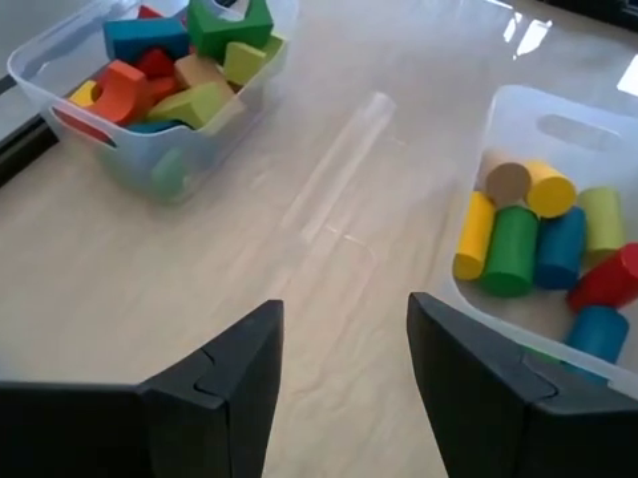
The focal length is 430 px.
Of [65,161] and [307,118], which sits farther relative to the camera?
[307,118]

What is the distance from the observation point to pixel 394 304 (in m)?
0.304

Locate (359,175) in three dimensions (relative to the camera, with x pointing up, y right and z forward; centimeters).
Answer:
(5.3, 3.3, 36.5)

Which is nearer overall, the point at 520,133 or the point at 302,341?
the point at 302,341

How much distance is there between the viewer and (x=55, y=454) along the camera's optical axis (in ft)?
0.113

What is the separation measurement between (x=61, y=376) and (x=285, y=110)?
0.281 m

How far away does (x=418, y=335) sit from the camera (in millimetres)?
100

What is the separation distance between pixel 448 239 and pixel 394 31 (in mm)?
277

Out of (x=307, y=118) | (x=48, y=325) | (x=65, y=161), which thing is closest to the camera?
(x=48, y=325)

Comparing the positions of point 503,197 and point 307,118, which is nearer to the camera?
point 503,197

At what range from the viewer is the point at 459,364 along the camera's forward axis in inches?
3.13

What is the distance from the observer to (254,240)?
319mm

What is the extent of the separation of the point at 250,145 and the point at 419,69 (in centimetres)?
20.7

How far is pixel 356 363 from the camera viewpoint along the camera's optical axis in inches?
10.96

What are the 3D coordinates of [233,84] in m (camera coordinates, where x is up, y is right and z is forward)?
(0.126, -0.070, 0.346)

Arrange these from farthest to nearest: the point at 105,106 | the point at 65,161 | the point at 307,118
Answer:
the point at 307,118, the point at 65,161, the point at 105,106

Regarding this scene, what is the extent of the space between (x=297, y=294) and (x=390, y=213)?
10.4 centimetres

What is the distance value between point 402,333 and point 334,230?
0.302 ft

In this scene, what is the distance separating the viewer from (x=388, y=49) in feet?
1.536

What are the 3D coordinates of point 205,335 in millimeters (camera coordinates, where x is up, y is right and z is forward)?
(-63, -74, 276)

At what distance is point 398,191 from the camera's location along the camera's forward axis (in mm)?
361

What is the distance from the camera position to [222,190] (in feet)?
1.118

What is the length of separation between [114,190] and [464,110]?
1.076 feet
